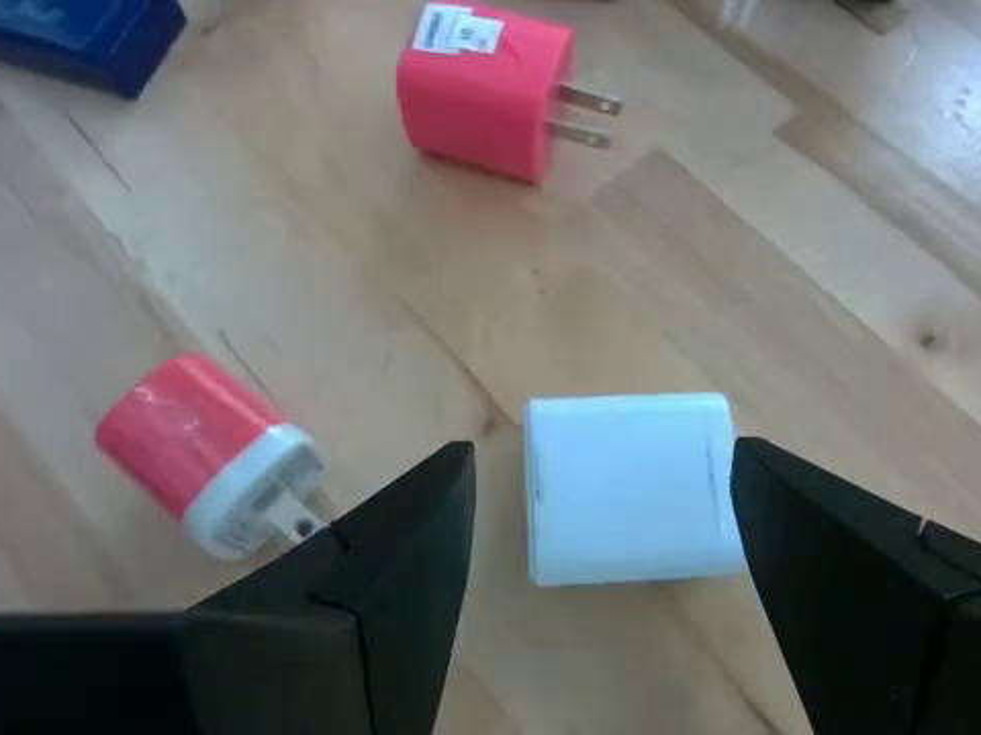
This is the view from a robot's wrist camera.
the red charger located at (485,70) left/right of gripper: Left
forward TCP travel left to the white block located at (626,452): 3 cm
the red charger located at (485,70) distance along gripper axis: 8 cm
